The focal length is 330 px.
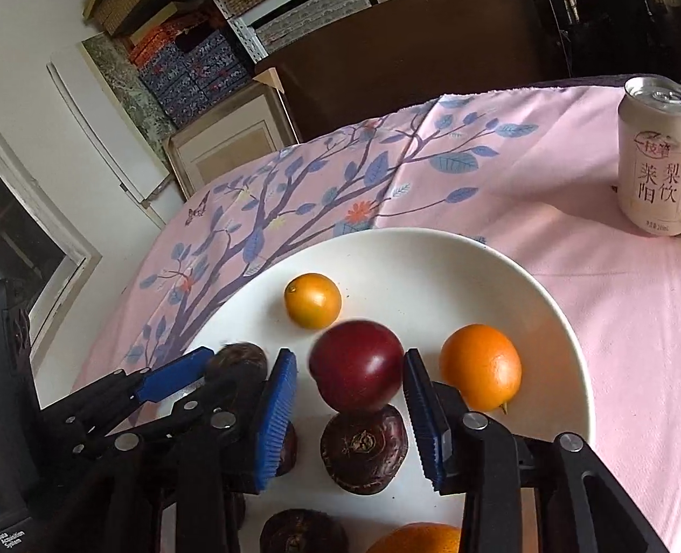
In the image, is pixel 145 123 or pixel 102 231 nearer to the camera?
pixel 102 231

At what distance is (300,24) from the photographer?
825 millimetres

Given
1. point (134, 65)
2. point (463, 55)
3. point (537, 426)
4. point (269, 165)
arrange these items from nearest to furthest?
point (537, 426) → point (269, 165) → point (463, 55) → point (134, 65)

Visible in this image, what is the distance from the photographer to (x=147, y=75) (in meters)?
1.092

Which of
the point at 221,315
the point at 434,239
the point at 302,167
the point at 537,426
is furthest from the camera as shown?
the point at 302,167

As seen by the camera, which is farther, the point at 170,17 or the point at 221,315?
the point at 170,17

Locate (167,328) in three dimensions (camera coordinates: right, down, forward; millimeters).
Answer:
(-193, 58, 332)

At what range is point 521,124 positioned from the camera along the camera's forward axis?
269 mm

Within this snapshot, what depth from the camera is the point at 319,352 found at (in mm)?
122

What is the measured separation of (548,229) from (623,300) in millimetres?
74

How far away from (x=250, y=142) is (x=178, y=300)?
89.3 cm

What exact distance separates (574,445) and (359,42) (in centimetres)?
102.9

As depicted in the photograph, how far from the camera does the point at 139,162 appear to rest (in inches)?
46.70

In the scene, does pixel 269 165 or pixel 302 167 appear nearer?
pixel 302 167

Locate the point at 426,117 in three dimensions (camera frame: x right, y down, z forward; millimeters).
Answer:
(98, -182, 339)

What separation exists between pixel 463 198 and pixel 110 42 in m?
1.652

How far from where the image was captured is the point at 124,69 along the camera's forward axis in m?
1.031

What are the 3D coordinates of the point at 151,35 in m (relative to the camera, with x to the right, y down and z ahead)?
(-0.811, -1.014, 0.955)

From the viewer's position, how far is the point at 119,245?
113.5cm

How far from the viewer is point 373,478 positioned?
0.125 m

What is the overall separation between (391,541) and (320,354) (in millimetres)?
77

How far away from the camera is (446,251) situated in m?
0.185

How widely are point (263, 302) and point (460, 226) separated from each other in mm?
156
